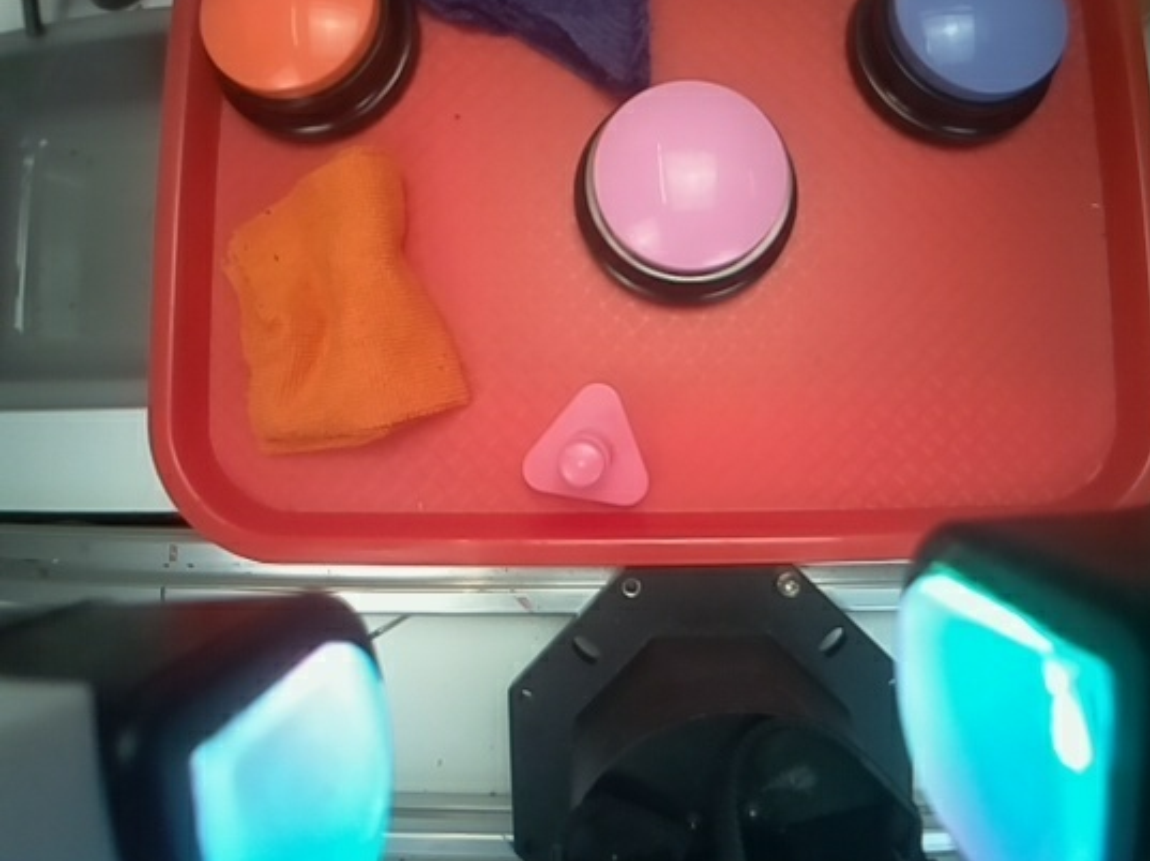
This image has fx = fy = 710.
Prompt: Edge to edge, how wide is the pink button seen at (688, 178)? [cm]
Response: About 7.7 centimeters.

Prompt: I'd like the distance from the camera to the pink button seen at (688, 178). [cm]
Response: 25.4 centimeters, roughly.

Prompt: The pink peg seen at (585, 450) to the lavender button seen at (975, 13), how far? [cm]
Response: Straight line: 22.3 centimeters.

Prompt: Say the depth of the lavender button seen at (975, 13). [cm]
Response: Roughly 26.0 centimeters from the viewpoint.

